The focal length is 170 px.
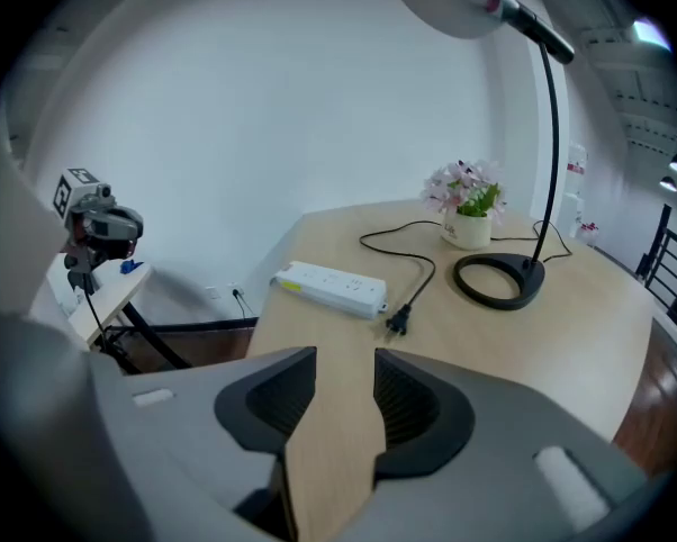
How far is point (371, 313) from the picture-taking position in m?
0.22

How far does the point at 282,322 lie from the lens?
0.830ft

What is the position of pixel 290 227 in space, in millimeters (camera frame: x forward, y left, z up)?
(785, 230, 207)

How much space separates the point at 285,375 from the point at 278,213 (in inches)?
30.88

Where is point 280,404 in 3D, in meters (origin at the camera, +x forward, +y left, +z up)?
(0.069, 0.029, -0.065)

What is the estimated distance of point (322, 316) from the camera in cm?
25.1

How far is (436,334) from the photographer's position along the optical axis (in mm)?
197

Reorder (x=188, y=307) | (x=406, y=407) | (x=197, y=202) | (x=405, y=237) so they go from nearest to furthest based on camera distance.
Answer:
(x=406, y=407) < (x=405, y=237) < (x=197, y=202) < (x=188, y=307)

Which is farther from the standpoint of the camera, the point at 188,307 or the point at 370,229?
the point at 188,307

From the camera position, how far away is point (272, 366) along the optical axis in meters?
0.07

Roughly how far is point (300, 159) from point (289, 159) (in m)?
0.05

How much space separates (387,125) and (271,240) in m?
0.74

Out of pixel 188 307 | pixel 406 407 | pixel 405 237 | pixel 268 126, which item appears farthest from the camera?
pixel 188 307

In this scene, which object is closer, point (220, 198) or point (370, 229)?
point (370, 229)

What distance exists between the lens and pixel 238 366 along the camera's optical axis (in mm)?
65

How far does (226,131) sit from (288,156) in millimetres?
300

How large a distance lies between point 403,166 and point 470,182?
1.638ft

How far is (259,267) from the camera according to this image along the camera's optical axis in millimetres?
901

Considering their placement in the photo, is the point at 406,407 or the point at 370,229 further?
the point at 370,229

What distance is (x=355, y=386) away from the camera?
0.543 ft

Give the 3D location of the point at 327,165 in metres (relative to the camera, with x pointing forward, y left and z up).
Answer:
(0.638, 0.047, 0.438)

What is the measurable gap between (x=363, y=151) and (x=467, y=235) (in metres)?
0.54

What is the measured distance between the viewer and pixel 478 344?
0.17 meters
